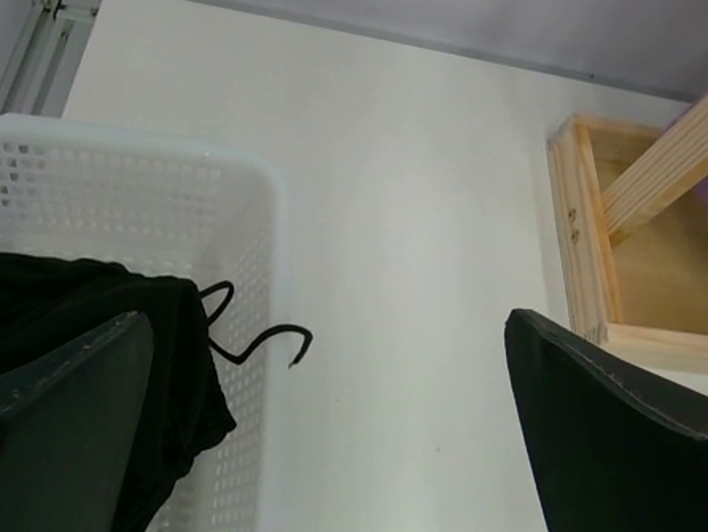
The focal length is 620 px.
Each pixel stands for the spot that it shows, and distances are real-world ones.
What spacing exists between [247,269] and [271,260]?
0.045m

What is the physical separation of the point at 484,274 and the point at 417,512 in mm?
214

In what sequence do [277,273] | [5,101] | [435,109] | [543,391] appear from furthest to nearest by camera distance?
[435,109], [5,101], [277,273], [543,391]

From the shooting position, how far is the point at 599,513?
0.101m

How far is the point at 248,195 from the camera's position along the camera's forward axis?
44.9cm

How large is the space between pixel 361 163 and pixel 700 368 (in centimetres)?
35.4

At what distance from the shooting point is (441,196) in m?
0.596

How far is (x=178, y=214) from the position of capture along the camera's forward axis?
470 mm

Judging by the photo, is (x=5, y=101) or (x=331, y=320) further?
(x=5, y=101)

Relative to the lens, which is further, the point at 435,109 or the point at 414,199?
the point at 435,109

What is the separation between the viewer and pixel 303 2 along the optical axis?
664 mm

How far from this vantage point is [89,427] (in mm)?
112

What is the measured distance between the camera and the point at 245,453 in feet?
1.239

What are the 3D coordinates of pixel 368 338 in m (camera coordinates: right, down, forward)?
(0.011, 0.059, 0.513)

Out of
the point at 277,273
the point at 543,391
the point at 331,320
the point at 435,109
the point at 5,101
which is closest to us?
the point at 543,391

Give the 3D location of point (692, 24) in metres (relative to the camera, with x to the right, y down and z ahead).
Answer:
(0.365, -0.260, 0.676)

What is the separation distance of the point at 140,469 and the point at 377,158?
0.373 meters

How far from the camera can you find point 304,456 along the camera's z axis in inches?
18.11

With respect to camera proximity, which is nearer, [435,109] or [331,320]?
[331,320]

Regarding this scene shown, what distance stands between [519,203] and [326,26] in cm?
28.5

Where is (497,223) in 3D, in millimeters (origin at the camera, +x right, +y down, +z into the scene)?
(135, -40, 598)

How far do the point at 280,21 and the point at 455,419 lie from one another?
44.0cm

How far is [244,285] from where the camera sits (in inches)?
17.70
